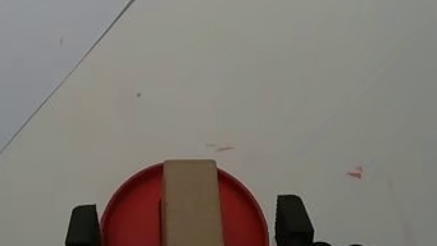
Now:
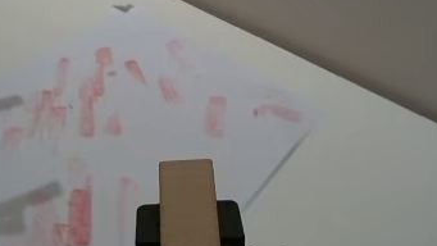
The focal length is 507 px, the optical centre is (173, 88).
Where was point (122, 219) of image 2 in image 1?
out of view
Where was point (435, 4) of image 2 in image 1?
out of view
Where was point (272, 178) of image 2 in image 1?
out of view
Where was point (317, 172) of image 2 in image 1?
out of view
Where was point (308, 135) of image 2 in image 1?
out of view
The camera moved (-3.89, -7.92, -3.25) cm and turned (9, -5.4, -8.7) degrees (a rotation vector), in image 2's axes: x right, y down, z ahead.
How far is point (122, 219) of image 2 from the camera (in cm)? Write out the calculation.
In image 1: out of view, so can't triangulate
Estimated depth ≈ 30.9 cm
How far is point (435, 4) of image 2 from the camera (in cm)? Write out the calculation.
In image 1: out of view, so can't triangulate
Estimated depth ≈ 34.8 cm
